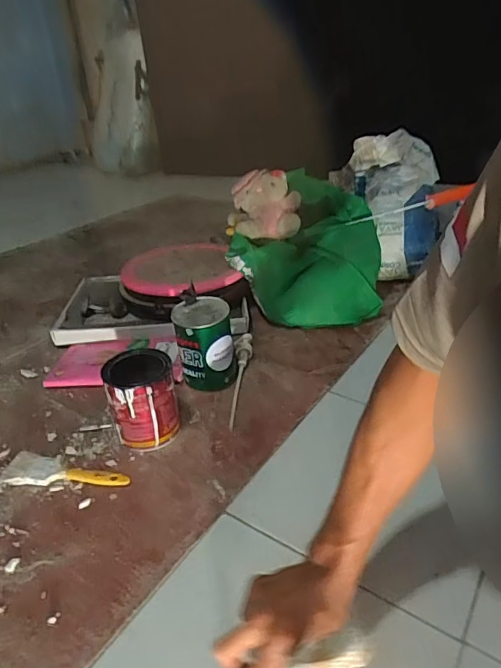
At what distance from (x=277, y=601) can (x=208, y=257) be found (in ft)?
2.58

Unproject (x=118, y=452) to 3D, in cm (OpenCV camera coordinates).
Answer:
(-20.2, 18.2, 73.5)

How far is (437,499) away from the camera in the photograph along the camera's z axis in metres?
0.62

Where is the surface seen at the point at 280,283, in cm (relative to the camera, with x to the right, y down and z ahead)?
(6.4, -10.7, 101.5)

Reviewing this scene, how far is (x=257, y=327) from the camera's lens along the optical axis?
1.04m

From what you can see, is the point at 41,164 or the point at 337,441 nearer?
the point at 337,441

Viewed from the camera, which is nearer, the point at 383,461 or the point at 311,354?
the point at 383,461

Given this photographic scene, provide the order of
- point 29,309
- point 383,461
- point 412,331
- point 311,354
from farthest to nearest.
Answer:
point 29,309 → point 311,354 → point 383,461 → point 412,331

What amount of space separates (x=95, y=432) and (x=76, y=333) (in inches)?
11.05

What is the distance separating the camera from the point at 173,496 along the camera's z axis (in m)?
0.66

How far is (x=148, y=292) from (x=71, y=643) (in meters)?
0.65

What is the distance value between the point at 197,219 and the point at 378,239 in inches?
24.52

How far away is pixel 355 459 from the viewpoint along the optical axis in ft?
1.54

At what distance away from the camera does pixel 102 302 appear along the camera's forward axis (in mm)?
1068

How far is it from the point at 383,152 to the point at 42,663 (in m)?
1.31

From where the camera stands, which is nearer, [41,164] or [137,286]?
[137,286]

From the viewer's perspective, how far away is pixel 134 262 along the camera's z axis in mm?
1088

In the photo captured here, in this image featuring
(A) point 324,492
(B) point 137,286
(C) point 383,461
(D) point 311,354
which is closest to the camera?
(C) point 383,461

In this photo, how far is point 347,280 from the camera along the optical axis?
101.5 cm

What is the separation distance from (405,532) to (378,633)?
134mm

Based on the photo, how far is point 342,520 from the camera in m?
0.46

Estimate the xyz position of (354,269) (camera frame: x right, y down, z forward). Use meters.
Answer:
(0.221, -0.138, 1.021)

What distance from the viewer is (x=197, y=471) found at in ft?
2.30
